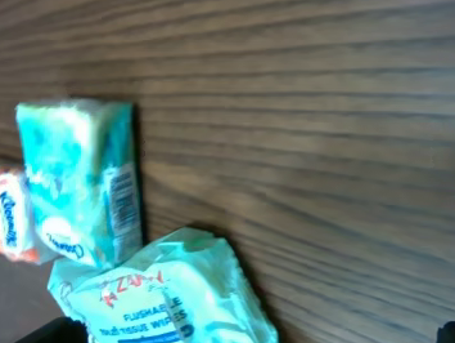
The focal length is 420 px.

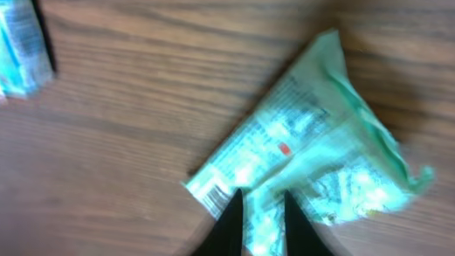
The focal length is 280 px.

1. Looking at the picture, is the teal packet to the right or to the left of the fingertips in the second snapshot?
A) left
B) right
B
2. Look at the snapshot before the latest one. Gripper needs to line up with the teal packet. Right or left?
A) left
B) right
A
